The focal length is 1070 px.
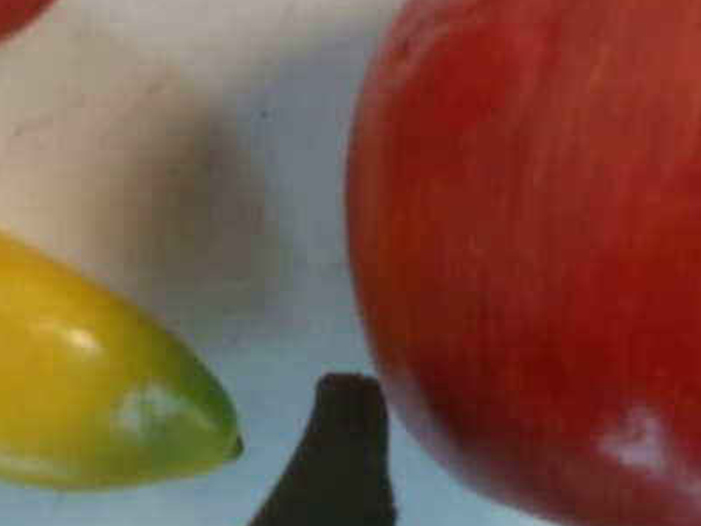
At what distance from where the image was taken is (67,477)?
0.481 feet

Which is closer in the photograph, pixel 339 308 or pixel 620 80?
pixel 620 80

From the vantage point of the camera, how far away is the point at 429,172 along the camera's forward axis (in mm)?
100

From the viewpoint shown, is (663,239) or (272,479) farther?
(272,479)

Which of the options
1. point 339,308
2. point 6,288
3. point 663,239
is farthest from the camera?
point 339,308

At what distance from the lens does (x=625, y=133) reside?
0.089 m

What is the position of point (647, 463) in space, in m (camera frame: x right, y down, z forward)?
(0.025, 0.017, 0.094)

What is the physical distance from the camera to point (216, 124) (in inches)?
6.46

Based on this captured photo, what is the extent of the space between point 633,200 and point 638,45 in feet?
0.042

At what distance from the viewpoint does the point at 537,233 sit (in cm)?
9.3

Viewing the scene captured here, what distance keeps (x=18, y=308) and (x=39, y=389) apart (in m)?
0.011

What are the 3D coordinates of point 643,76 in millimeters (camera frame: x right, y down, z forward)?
(24, -15, 89)

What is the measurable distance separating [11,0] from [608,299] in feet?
0.216

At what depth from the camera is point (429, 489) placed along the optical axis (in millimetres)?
186

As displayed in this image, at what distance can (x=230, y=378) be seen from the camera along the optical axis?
17.7 centimetres

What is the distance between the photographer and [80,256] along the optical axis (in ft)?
0.555

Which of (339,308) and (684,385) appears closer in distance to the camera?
(684,385)

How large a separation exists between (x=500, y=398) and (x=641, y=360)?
0.014 metres

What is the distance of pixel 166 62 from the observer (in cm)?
16.1

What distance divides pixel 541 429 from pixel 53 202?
0.097 m

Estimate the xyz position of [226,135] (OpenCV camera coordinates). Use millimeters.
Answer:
(-19, -20, 165)

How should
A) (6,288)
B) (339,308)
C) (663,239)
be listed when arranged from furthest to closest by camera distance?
(339,308) > (6,288) > (663,239)

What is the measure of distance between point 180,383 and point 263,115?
0.043 metres
